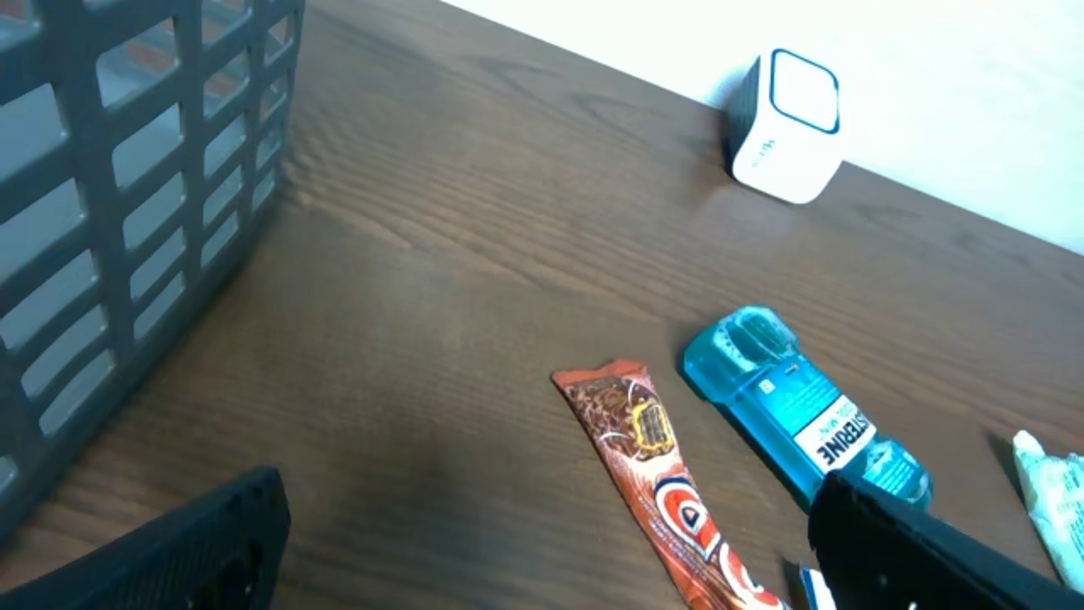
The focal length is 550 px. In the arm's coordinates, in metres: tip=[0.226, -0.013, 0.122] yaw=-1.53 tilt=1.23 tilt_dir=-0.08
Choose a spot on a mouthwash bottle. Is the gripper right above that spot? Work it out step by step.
Mouthwash bottle: pixel (751, 371)
Where the gripper would land: below the image
Gap right in the image ≈ 0.151 m
Gap up in the image ≈ 0.135 m
Image right, in the arm's axes = (cos(yaw), sin(yaw)) = (cos(-1.53), sin(-1.53)) = (0.041, -0.999)
Image up, in the arm's axes = (-sin(yaw), cos(yaw)) = (0.999, 0.041)
Move = gap right * image right + gap up * image up = 0.151 * (0.041, -0.999) + 0.135 * (0.999, 0.041) = (0.141, -0.145) m
New position = tip + move = (0.226, -0.013) + (0.141, -0.145) = (0.367, -0.158) m
Distance to move = sqrt(0.141^2 + (-0.145)^2) = 0.202 m
Lined up (within 0.02 m)? 0.202 >= 0.02, so no
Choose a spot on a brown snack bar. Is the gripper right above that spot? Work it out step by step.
Brown snack bar: pixel (612, 397)
Where the gripper would land: below the image
Gap right in the image ≈ 0.076 m
Gap up in the image ≈ 0.111 m
Image right, in the arm's axes = (cos(yaw), sin(yaw)) = (cos(-1.53), sin(-1.53)) = (0.041, -0.999)
Image up, in the arm's axes = (-sin(yaw), cos(yaw)) = (0.999, 0.041)
Move = gap right * image right + gap up * image up = 0.076 * (0.041, -0.999) + 0.111 * (0.999, 0.041) = (0.114, -0.071) m
New position = tip + move = (0.226, -0.013) + (0.114, -0.071) = (0.340, -0.084) m
Distance to move = sqrt(0.114^2 + (-0.071)^2) = 0.134 m
Lined up (within 0.02 m)? 0.134 >= 0.02, so no
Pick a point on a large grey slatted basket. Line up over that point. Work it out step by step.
Large grey slatted basket: pixel (148, 82)
Where the gripper would land: below the image
Gap right in the image ≈ -0.101 m
Gap up in the image ≈ 0.087 m
Image right, in the arm's axes = (cos(yaw), sin(yaw)) = (cos(-1.53), sin(-1.53)) = (0.041, -0.999)
Image up, in the arm's axes = (-sin(yaw), cos(yaw)) = (0.999, 0.041)
Move = gap right * image right + gap up * image up = -0.101 * (0.041, -0.999) + 0.087 * (0.999, 0.041) = (0.083, 0.104) m
New position = tip + move = (0.226, -0.013) + (0.083, 0.104) = (0.309, 0.091) m
Distance to move = sqrt(0.083^2 + 0.104^2) = 0.133 m
Lined up before the move (within 0.02 m)? 0.133 >= 0.02, so no
